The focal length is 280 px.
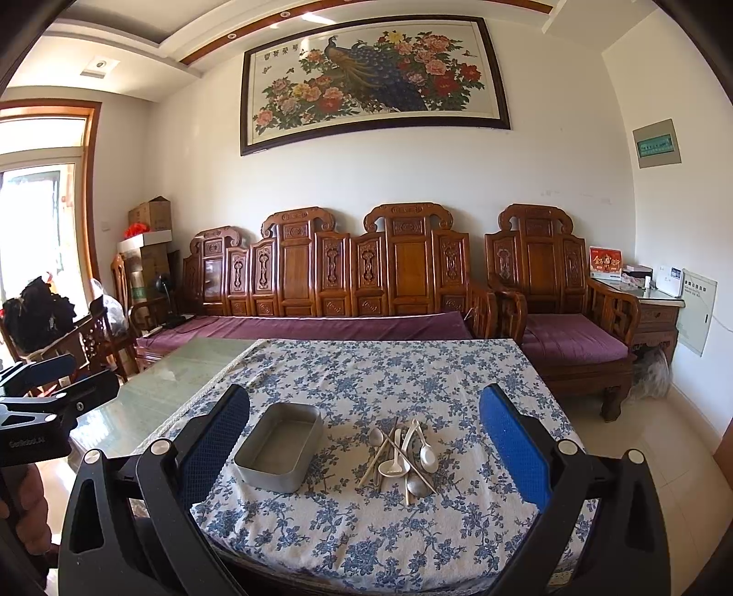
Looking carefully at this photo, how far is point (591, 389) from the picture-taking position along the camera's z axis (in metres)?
0.929

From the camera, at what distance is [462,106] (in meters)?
1.329

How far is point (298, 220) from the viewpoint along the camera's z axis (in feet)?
5.617

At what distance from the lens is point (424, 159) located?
4.939 ft

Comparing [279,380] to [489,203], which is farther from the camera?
[489,203]

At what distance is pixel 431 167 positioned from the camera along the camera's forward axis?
150.9 cm

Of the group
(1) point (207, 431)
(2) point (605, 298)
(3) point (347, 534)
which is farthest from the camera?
(2) point (605, 298)

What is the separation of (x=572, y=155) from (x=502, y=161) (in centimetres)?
54.9

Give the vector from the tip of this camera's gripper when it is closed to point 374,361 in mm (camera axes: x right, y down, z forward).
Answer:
(28, 125, 751)

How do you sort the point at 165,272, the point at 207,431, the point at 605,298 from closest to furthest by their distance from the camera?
the point at 207,431 → the point at 605,298 → the point at 165,272

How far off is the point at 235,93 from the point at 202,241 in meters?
1.226

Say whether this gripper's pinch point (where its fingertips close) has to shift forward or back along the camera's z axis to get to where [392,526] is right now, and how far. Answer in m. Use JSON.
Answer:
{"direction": "forward", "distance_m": 0.208}

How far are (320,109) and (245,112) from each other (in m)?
0.602

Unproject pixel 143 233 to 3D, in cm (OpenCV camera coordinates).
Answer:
(-166.0, -57.0, 157.9)

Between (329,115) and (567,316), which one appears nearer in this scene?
(567,316)

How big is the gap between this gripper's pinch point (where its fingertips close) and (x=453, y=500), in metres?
0.395

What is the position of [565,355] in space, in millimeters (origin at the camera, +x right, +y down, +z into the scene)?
(830, 190, 943)

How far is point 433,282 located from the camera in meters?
1.587

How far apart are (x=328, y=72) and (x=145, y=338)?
7.036 ft

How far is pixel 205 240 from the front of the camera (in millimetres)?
1884

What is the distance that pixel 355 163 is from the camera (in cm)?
158.8

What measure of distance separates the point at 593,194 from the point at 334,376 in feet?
6.352

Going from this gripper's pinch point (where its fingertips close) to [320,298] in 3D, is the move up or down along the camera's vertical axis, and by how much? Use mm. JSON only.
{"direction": "up", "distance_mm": 104}

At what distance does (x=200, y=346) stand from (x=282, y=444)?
30.16 inches

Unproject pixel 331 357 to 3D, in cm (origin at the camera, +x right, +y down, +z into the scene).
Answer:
(-10.9, 15.9, 92.2)

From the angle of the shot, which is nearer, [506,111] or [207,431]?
[207,431]

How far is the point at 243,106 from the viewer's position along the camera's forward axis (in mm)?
1548
